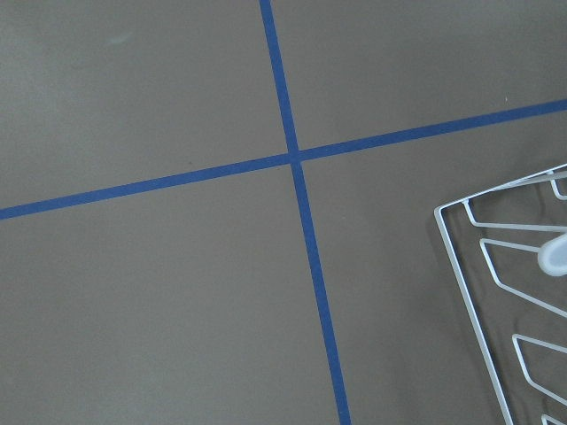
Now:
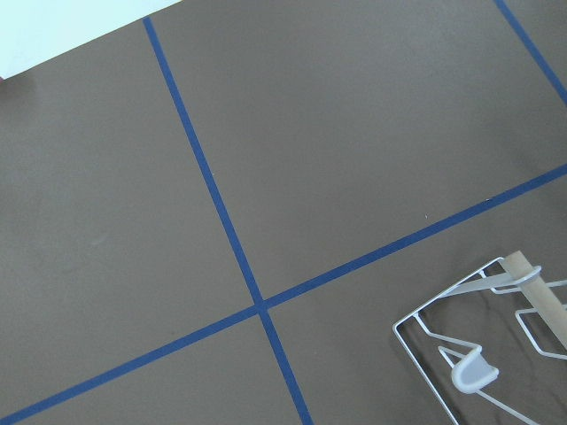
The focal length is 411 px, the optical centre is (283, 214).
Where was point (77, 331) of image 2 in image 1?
[82, 138]
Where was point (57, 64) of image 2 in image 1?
out of view
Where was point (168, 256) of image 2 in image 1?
[200, 76]
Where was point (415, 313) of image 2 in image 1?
[464, 200]
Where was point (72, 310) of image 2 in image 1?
[78, 113]
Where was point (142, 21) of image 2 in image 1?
out of view
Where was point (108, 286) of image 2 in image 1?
[124, 95]
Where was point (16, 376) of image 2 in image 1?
[7, 172]
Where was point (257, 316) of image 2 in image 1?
[288, 166]
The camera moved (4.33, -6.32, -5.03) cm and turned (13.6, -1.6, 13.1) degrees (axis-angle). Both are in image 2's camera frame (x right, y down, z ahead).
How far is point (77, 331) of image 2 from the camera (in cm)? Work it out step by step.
Same point in image 1: (82, 138)
Lens distortion: small
Without the rotation = (82, 138) rotated by (-13.6, 1.6, -13.1) degrees = (96, 281)
Parallax in y = 281 - 331 = -50 px
Pixels from centre = 281 - 214 = 67 px
Depth = (focal length × move down - pixels from centre × move ahead) / parallax = (411 × (-6.32) - 67 × (-5.03)) / (-50) = (-2597.52 - (-337.01)) / (-50) = -2260.51 / (-50) = 45.2 cm
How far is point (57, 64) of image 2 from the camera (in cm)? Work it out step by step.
Same point in image 1: out of view, so can't triangulate
Depth ≈ 53.6 cm
